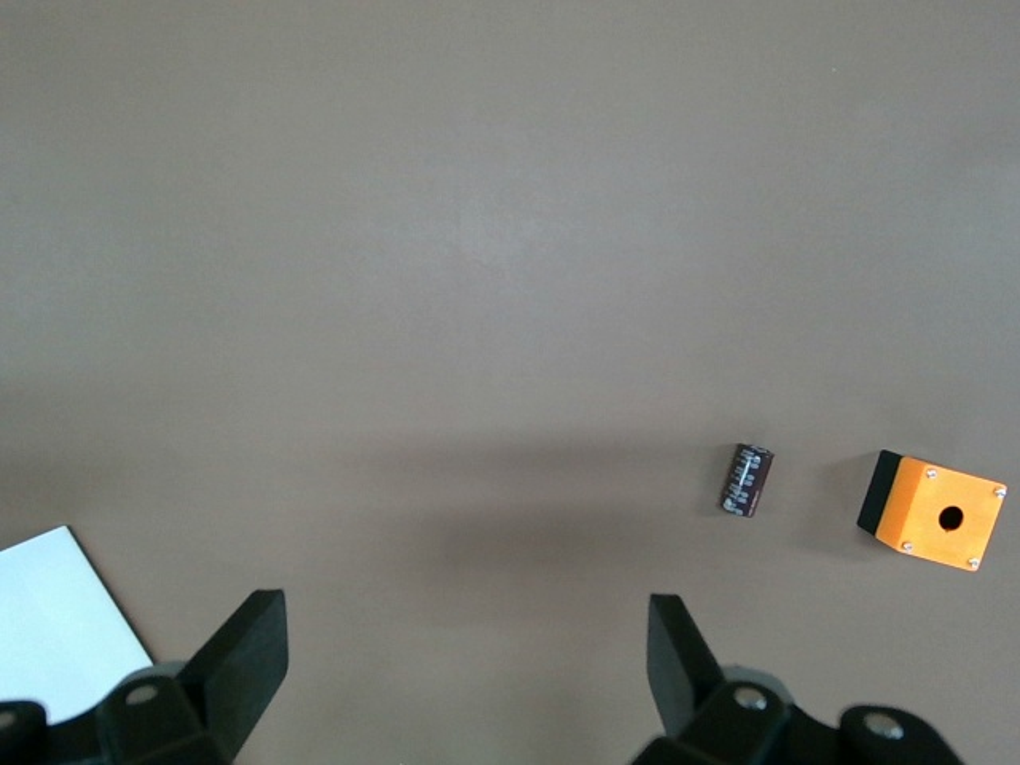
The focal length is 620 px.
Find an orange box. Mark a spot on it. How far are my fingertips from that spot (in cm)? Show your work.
Where the fingertips would meet: at (473, 609), depth ≈ 16.4 cm
Orange box: at (929, 510), depth ≈ 50.6 cm
Forward = object depth − fingertip depth = 50.6 − 16.4 = 34.2 cm
Right of the fingertips ≈ 35.6 cm
Down from the fingertips ≈ 4.5 cm
Distance = √(forward² + right² + down²) = √(34.2² + 35.6² + 4.5²) = 49.6 cm
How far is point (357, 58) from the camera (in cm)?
53.1
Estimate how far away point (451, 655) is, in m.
0.591
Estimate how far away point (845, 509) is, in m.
0.569
